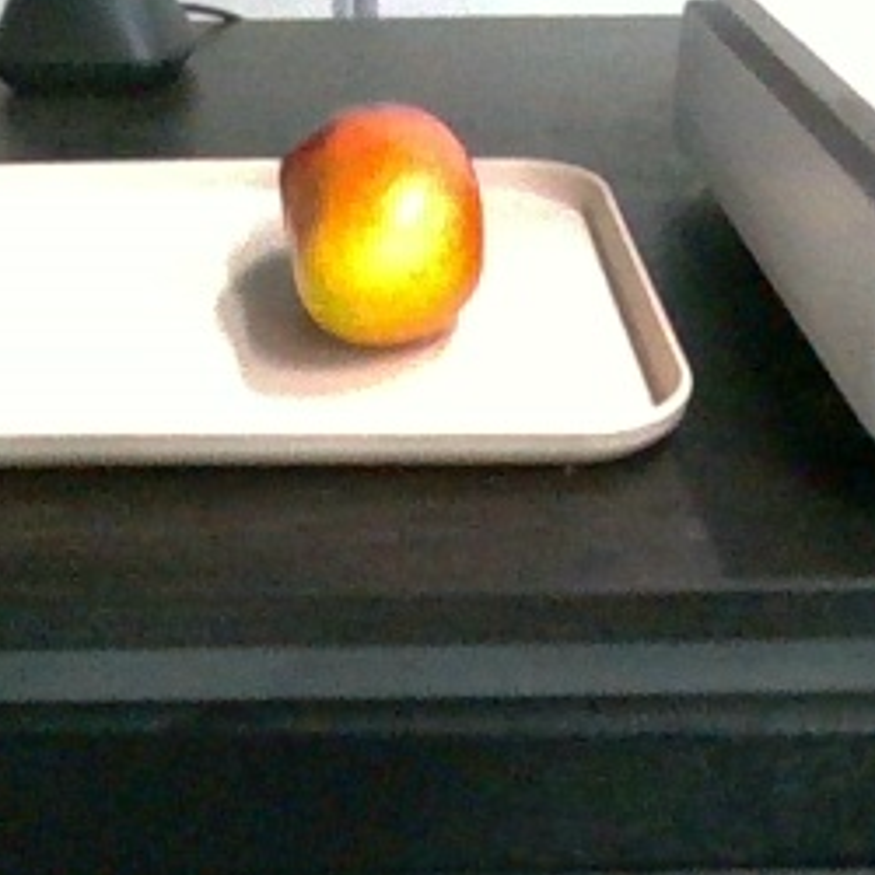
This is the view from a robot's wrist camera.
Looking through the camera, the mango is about 39.3 centimetres away.
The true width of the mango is 5.7 centimetres.
